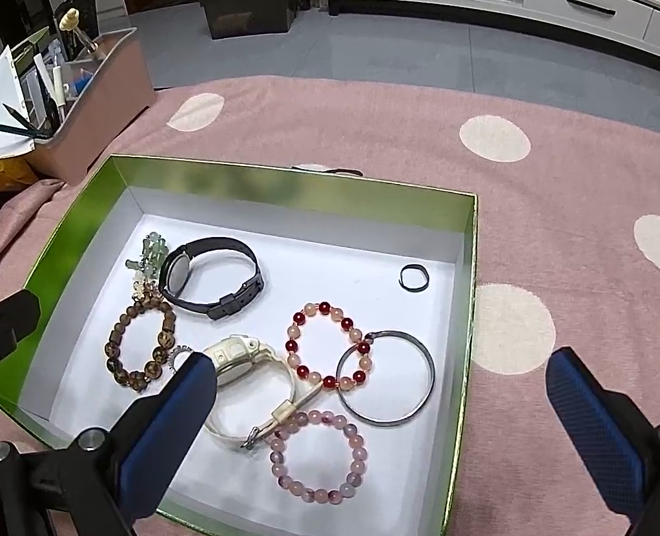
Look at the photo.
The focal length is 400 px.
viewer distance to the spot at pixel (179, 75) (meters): 1.364
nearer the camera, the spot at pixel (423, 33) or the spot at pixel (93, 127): spot at pixel (93, 127)
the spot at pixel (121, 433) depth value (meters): 0.072
